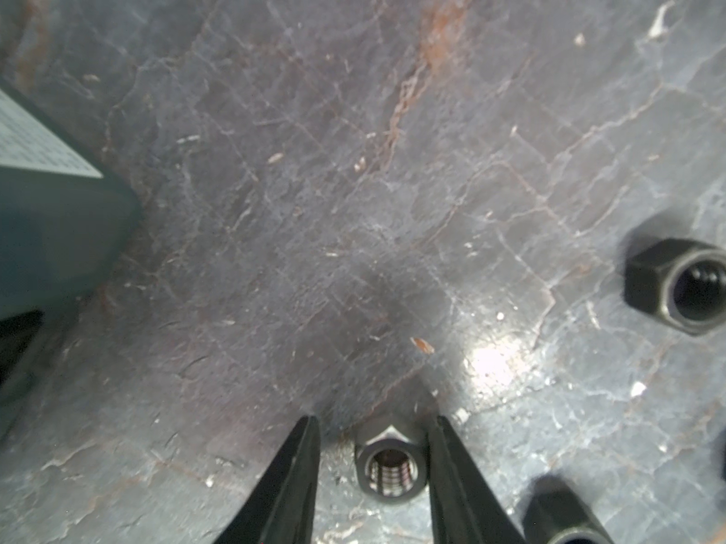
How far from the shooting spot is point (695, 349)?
0.088 metres

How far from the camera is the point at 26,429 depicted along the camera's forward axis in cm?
10.9

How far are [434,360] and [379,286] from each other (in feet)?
0.090

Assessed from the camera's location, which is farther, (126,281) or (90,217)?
(126,281)

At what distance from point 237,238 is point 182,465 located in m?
0.077

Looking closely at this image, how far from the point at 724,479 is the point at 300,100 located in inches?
6.60

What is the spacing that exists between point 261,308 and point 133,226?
0.144 feet

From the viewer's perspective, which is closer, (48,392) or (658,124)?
(658,124)

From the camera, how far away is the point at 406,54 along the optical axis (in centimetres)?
8.0

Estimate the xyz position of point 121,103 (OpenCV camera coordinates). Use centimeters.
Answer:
(-6.9, -4.5, 8.7)

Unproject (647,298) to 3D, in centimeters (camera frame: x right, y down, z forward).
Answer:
(7.5, 0.6, 7.8)

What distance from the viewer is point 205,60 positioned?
0.084 metres

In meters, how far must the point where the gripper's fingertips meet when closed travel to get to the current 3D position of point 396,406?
0.012

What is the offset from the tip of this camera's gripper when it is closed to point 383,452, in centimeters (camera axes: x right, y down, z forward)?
(0.5, 0.4, 0.0)

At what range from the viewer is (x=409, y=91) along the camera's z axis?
8.1cm

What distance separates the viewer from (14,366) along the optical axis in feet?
0.283

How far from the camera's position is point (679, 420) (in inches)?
3.60

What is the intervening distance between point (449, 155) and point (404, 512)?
0.108 metres

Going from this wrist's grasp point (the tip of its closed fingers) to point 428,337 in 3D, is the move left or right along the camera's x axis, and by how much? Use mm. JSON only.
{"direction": "right", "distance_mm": 18}

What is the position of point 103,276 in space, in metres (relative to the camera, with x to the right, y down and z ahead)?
(-0.079, 0.001, 0.095)

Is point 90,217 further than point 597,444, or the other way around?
point 597,444

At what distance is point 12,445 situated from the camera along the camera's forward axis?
0.362 feet

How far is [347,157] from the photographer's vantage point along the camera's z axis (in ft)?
0.280

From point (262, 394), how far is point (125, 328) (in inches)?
1.89

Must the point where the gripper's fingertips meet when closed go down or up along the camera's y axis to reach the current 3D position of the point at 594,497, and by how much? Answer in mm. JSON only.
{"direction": "down", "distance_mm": 20}
